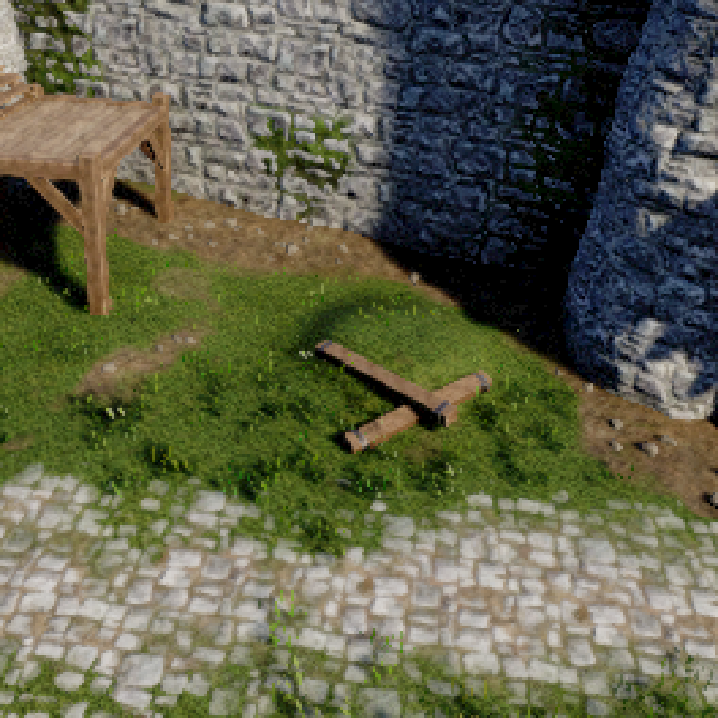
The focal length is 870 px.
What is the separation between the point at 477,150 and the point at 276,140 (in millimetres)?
4783

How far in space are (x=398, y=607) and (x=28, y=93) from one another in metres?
13.4

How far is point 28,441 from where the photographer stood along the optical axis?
14117mm

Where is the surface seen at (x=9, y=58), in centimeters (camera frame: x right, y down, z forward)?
(-820, -704, 1923)

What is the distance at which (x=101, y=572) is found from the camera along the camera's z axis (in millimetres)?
12265

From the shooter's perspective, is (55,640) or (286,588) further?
(286,588)

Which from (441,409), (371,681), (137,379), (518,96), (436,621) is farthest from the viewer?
(518,96)

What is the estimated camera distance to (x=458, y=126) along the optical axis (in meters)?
17.8

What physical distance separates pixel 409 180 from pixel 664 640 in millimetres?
10488

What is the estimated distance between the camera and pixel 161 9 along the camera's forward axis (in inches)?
745

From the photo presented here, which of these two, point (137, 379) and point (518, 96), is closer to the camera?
point (137, 379)

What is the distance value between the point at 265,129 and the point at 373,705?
503 inches

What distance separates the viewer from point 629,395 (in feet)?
52.4

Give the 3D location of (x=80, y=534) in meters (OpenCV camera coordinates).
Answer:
(-3.86, 2.26, 12.75)

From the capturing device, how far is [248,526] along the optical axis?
13.0m

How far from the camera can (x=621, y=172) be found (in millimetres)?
14771

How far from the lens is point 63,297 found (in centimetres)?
1749

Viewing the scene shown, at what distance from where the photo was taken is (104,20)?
64.4ft

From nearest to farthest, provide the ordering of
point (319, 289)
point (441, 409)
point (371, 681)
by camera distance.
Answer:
point (371, 681), point (441, 409), point (319, 289)

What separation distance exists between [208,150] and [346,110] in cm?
390

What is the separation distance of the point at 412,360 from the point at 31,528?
674 cm

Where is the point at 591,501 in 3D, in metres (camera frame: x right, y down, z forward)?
(3.47, 1.97, 13.82)

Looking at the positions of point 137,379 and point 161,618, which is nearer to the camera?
point 161,618
